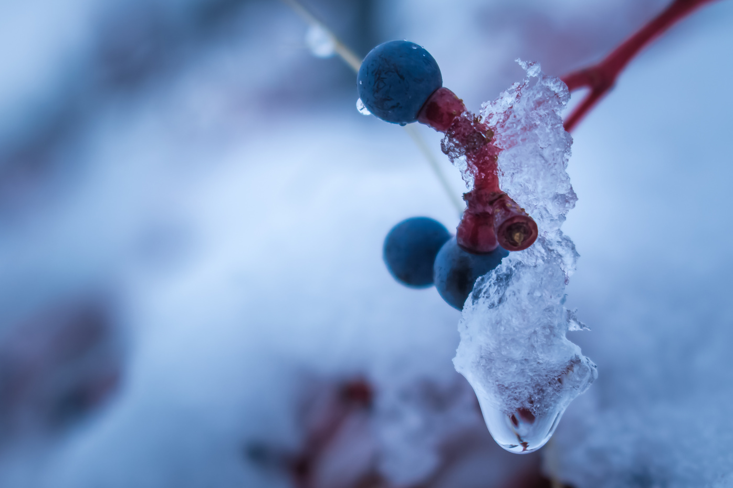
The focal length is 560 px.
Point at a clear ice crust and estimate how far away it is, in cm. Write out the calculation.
Pixel: (527, 278)
Edge pixels: (521, 451), (534, 64)
Apparent span = sqrt((534 - 521)^2 + (451 - 64)^2) = 387 px
True span ≈ 3.3 cm
Distance from the camera = focal length * true span / apparent span = 560 * 3.3 / 387 = 4.8 cm
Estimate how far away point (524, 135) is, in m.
0.046
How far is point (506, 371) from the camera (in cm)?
4.9
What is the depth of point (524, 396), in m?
0.048
